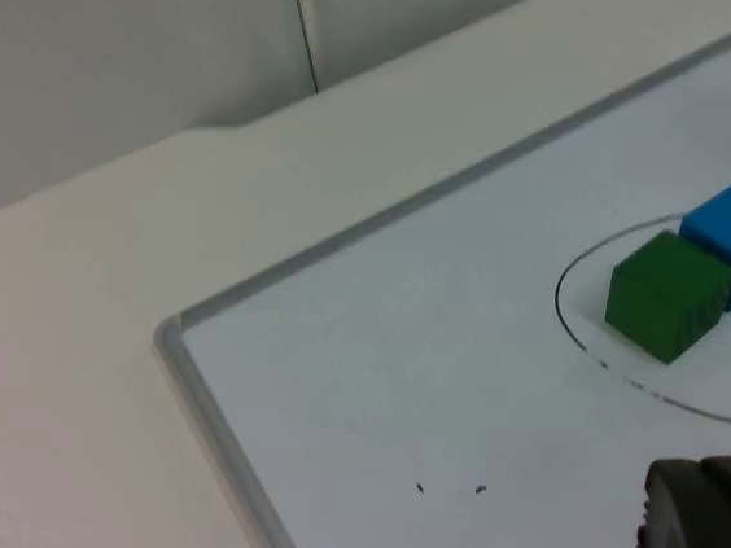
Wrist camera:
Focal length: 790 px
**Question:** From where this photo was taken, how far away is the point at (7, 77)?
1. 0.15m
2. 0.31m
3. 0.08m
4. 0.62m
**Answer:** 4

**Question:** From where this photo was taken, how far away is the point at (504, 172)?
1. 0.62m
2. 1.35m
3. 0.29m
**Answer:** 1

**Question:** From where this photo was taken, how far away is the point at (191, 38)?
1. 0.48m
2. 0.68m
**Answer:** 2

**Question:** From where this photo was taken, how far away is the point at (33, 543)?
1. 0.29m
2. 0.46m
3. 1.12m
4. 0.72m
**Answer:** 2

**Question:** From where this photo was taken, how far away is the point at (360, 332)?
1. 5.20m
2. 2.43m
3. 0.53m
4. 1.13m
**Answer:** 3

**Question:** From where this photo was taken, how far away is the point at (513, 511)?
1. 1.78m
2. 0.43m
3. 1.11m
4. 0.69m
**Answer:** 2

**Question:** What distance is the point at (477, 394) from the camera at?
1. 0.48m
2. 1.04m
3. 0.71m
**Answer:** 1

